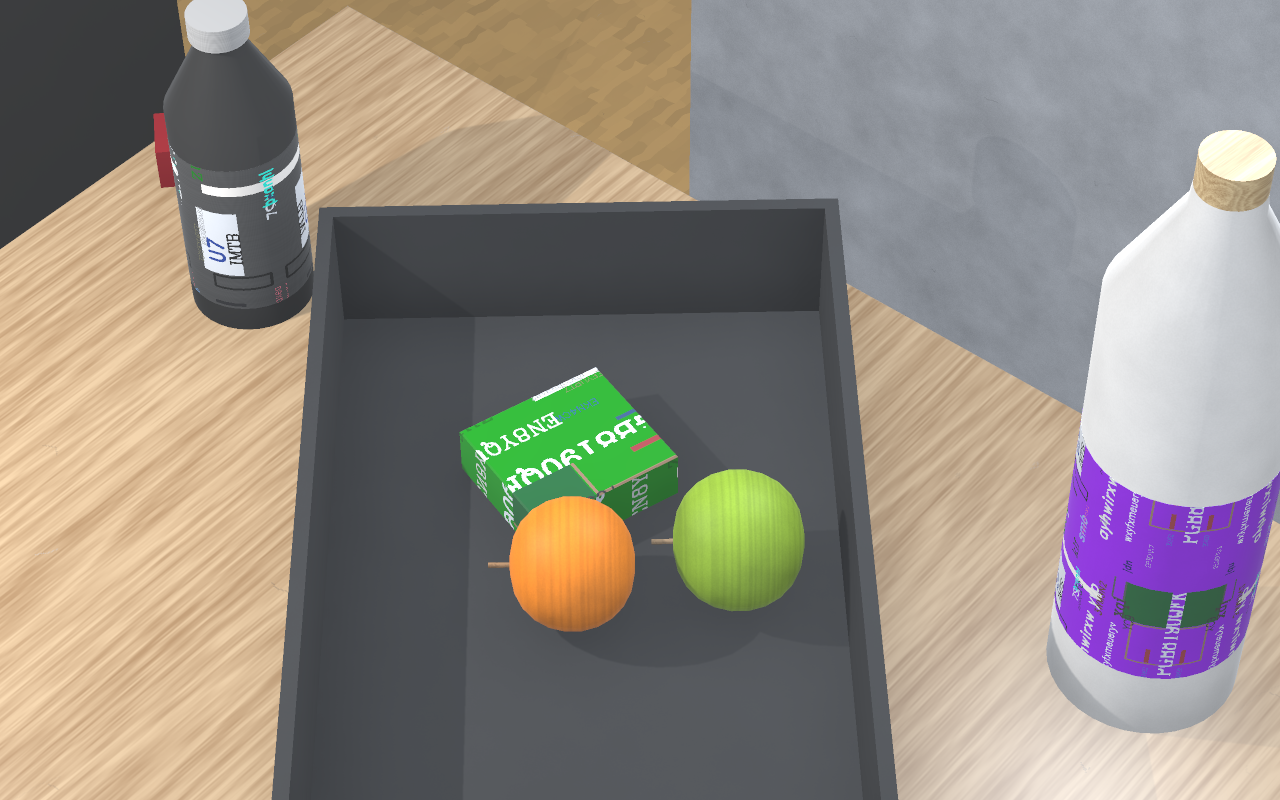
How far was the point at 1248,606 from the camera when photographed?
1294 millimetres

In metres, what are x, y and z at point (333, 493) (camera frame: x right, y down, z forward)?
(-0.150, 0.046, 1.428)

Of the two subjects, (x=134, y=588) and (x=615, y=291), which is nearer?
(x=134, y=588)

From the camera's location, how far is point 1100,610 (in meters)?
1.28

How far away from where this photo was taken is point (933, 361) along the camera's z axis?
4.896 ft

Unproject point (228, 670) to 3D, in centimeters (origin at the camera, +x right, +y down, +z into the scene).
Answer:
(-19.1, 12.5, 135.6)

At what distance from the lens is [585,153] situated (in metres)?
1.60

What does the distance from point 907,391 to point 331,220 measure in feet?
0.99

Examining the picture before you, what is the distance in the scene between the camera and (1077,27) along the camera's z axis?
1791mm

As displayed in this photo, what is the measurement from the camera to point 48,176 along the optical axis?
5.978 ft

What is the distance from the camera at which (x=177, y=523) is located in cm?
141.9

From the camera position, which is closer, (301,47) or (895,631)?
(895,631)

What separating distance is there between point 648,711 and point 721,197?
2.784ft

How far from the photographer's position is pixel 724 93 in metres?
2.06

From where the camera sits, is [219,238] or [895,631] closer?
[895,631]

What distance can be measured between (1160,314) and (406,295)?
47.0 cm

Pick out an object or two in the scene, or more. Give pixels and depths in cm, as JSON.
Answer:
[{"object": "bottle", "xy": [1175, 455], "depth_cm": 119.6}]

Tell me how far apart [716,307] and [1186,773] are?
0.36 metres
